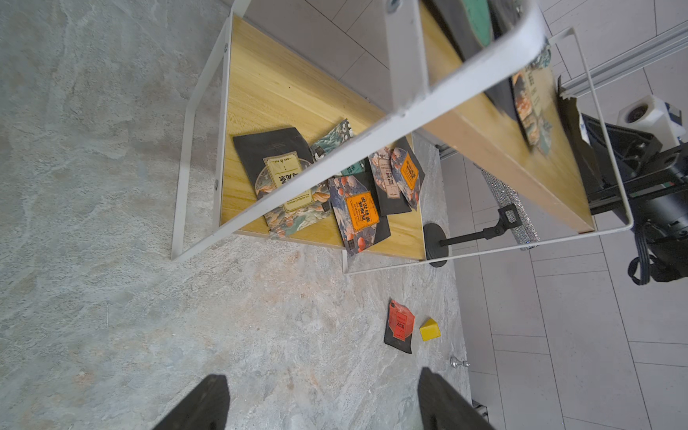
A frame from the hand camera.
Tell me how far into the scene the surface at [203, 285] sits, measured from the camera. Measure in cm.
31.4

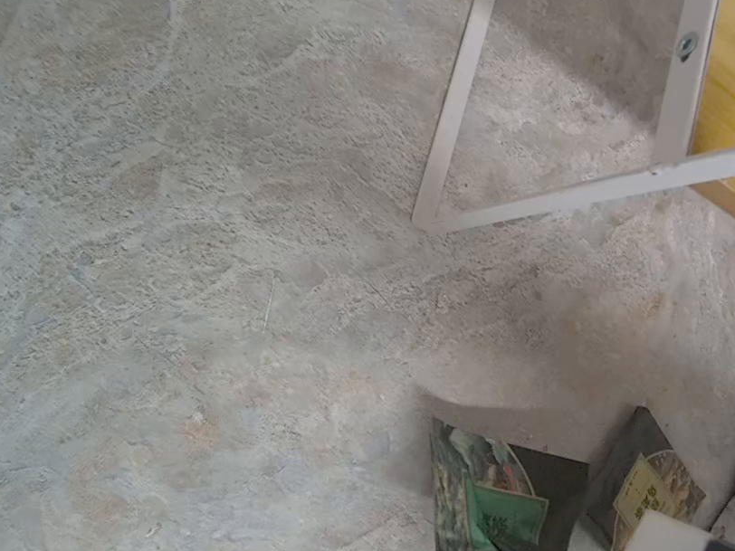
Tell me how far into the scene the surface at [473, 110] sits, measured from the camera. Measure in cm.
31.4

